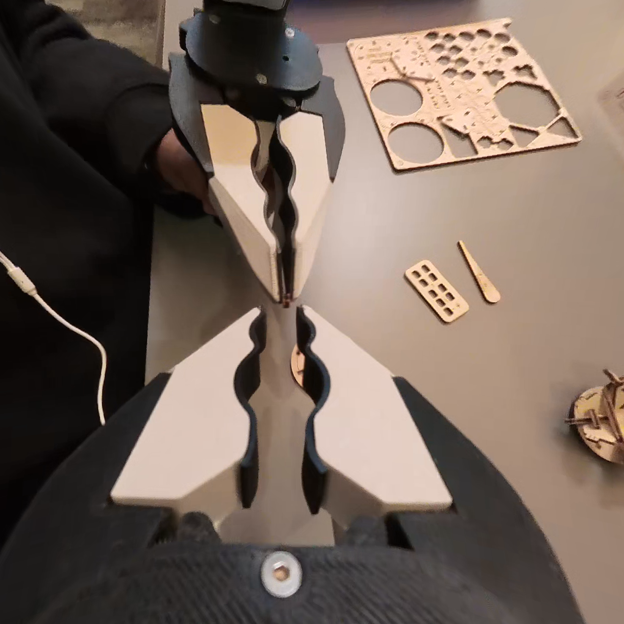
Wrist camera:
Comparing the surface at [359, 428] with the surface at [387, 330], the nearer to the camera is the surface at [359, 428].
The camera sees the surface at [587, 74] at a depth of 405 mm.
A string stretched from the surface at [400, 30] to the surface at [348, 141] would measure 174 mm.
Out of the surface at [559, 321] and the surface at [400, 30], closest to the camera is the surface at [559, 321].
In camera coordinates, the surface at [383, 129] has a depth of 350 mm.
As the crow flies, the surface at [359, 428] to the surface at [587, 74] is 506 mm.
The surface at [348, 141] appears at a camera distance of 347 mm.
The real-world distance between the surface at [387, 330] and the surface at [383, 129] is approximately 204 mm.
